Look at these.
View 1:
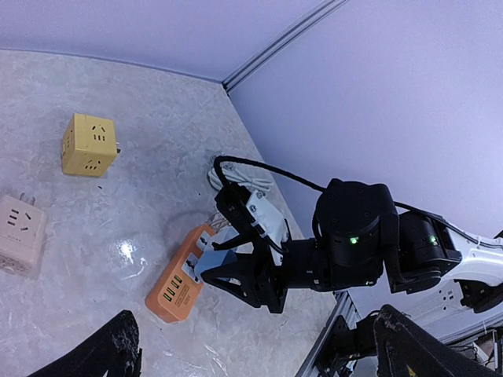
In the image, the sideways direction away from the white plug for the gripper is right.
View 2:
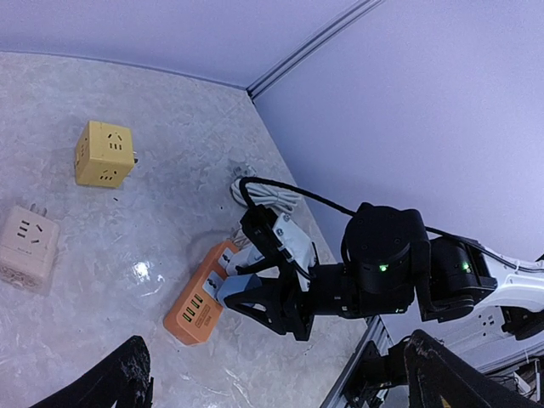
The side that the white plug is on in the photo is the left.
